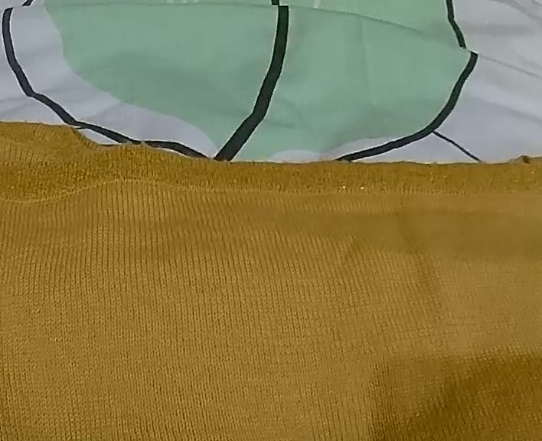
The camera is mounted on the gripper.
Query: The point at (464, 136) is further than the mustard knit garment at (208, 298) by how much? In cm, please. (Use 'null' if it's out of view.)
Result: I'd say 8.5 cm.
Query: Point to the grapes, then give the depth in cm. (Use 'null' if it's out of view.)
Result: null
